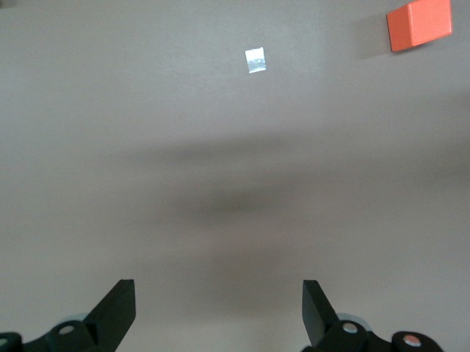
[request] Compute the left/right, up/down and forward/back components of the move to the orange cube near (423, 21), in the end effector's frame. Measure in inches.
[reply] right by 9.3in, up by 9.3in, forward by 7.9in
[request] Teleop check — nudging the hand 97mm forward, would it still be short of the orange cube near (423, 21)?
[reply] yes
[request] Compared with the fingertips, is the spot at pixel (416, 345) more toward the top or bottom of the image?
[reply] bottom
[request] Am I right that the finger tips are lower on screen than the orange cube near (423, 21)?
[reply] yes
